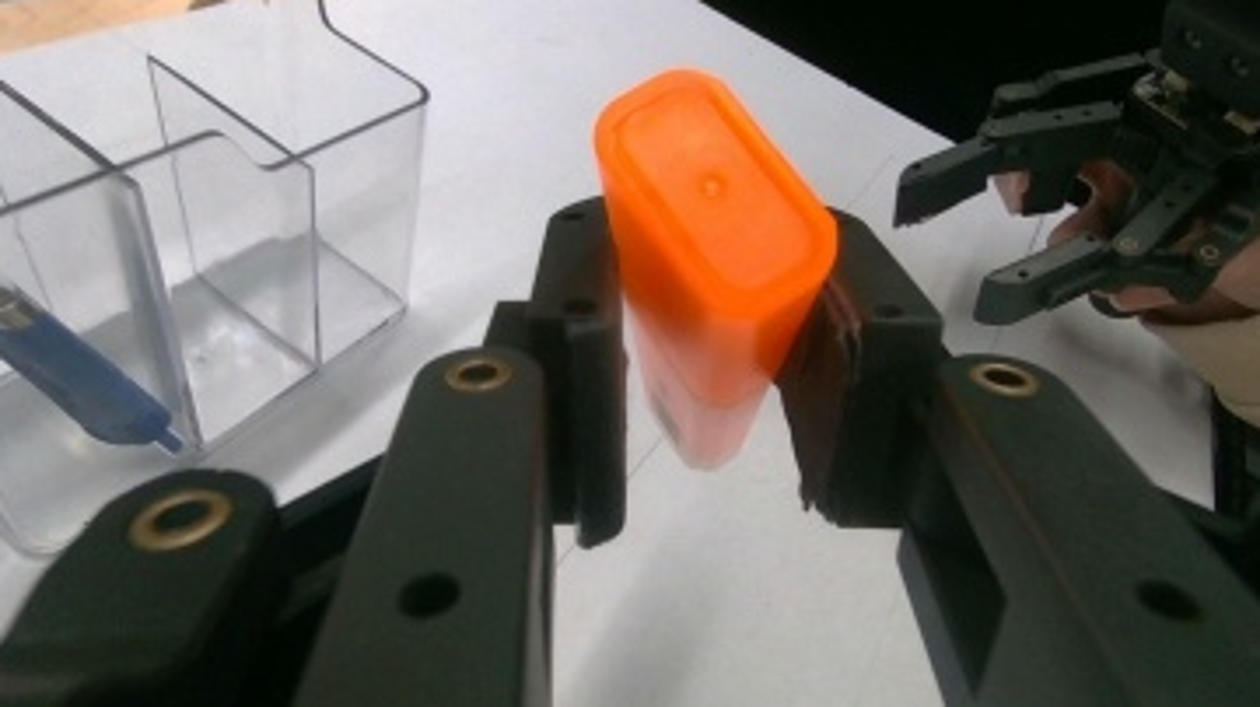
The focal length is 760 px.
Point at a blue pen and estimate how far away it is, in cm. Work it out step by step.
Position in the image: (43, 348)
Edges: (11, 362), (49, 317)
Apparent span = √((49 - 11)² + (362 - 317)²) = 59 px
True span ≈ 1.1 cm
Distance from the camera = focal length × true span / apparent span = 760 × 1.1 / 59 = 14.2 cm
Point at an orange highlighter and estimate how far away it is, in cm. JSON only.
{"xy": [715, 215], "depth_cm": 9.1}
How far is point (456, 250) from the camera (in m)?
0.294
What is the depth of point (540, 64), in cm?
40.8
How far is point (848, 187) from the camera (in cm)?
41.2
